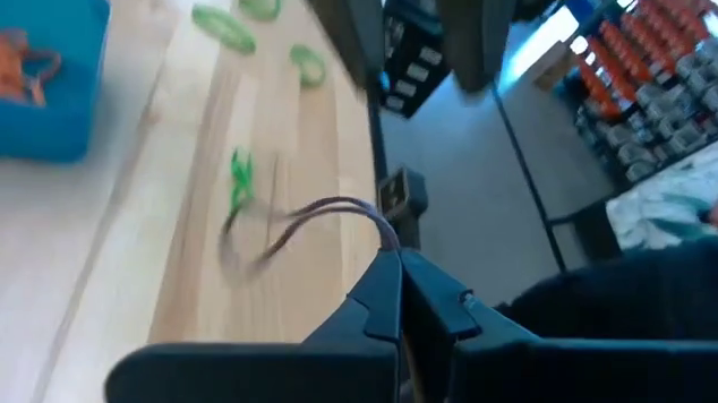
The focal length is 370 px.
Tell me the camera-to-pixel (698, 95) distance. 260.9 cm
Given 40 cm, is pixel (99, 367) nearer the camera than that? yes
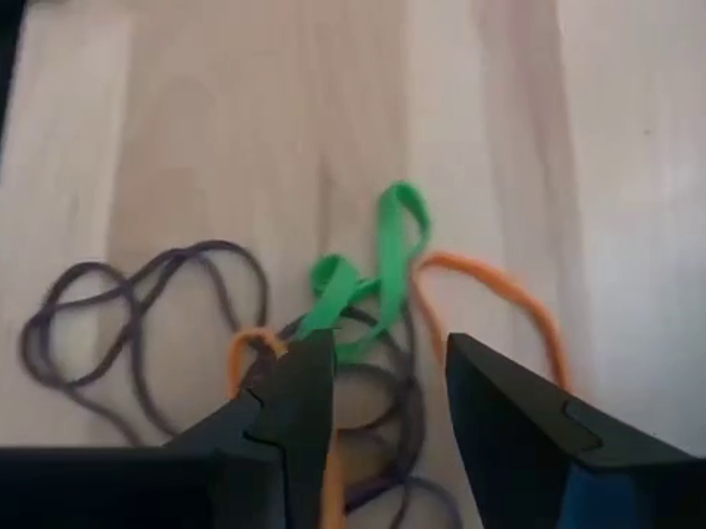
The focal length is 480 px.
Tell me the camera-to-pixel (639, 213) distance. 12.9 cm
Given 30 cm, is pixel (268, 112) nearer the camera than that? yes
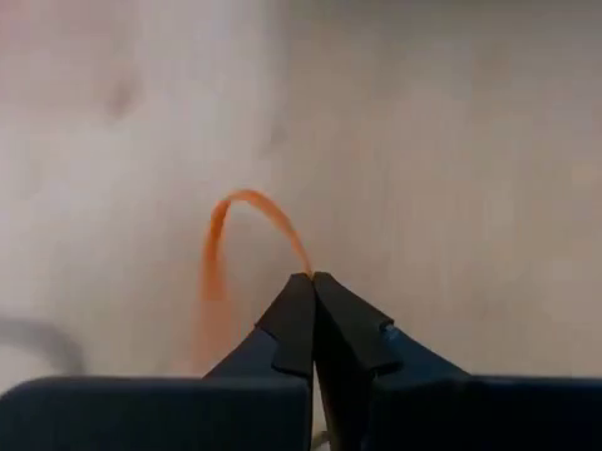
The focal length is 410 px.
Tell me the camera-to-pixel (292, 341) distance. 6.9 cm
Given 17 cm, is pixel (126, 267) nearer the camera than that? yes
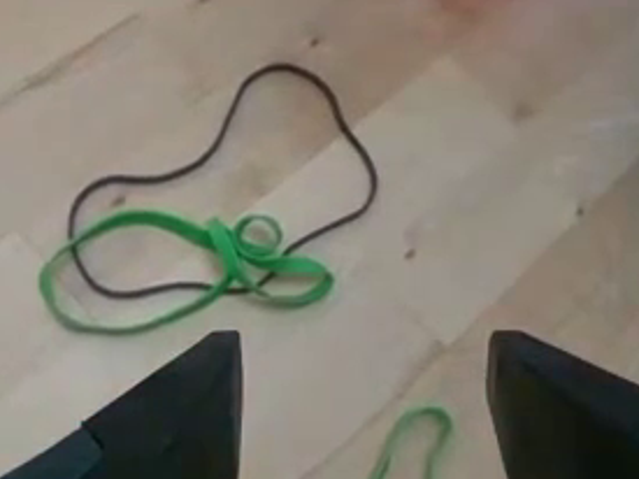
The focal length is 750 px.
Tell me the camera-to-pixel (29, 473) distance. 6.6 cm
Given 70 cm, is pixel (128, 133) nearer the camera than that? yes
